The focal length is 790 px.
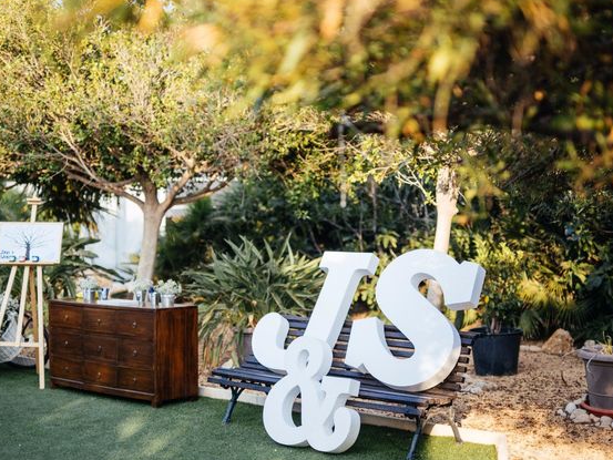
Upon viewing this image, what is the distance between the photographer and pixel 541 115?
2196 millimetres

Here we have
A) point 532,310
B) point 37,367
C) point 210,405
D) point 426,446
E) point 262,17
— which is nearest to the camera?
point 262,17

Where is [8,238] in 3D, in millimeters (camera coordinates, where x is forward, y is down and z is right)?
(8077, 91, -3054)

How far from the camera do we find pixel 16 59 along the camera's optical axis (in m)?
8.81

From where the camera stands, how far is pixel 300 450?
553 cm

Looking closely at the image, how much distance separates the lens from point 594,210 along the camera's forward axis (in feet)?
28.3

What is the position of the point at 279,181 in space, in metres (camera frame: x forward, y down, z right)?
(10.46, -0.65, -0.35)

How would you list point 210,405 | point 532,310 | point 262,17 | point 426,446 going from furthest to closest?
point 532,310 → point 210,405 → point 426,446 → point 262,17

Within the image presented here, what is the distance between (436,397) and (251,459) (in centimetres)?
133

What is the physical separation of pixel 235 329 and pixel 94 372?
5.14ft

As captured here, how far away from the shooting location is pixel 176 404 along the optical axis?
6945 mm

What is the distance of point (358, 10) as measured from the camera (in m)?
1.64

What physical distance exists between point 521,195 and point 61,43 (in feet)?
18.2

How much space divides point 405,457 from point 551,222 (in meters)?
5.67

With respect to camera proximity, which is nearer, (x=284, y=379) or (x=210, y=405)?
(x=284, y=379)

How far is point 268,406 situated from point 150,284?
2245mm

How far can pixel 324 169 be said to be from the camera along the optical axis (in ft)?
32.4

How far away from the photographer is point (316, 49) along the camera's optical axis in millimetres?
1947

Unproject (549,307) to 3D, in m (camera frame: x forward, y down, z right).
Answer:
(10.09, 1.00, 3.12)

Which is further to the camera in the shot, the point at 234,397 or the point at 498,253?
the point at 498,253

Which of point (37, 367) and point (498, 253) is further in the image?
point (498, 253)

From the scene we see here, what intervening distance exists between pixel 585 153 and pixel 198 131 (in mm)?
5701

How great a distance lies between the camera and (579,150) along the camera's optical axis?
331 centimetres
